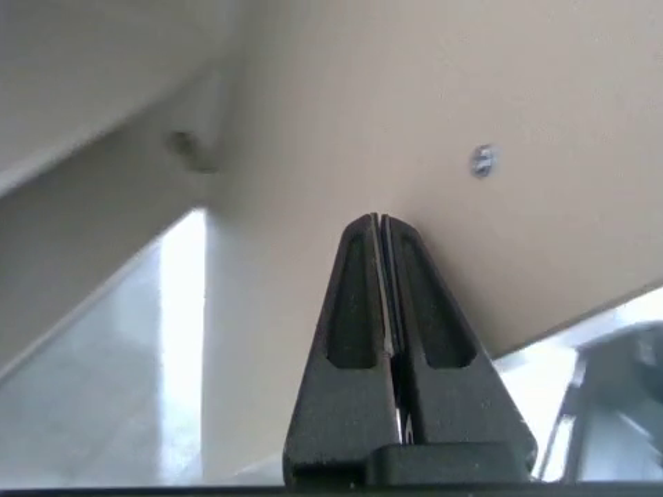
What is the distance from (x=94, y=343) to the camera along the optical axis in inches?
25.14

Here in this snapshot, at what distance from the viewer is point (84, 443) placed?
59.2cm

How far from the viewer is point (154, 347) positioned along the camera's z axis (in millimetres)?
675

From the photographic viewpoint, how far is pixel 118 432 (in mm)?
613

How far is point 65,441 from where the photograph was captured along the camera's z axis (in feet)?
1.92

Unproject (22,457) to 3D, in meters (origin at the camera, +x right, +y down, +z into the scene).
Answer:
(-0.379, 0.257, 0.558)

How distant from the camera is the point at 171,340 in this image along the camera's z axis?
0.69 meters

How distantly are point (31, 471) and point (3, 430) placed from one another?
0.06 m

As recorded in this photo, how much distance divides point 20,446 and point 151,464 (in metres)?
0.16

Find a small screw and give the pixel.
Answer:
[484,163]

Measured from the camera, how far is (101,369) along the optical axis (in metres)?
0.63

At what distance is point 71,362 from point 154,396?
0.12 meters

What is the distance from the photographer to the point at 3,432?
0.56 meters

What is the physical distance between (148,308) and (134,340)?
50 mm

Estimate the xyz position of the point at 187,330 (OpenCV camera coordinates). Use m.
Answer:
(-0.222, 0.127, 0.702)
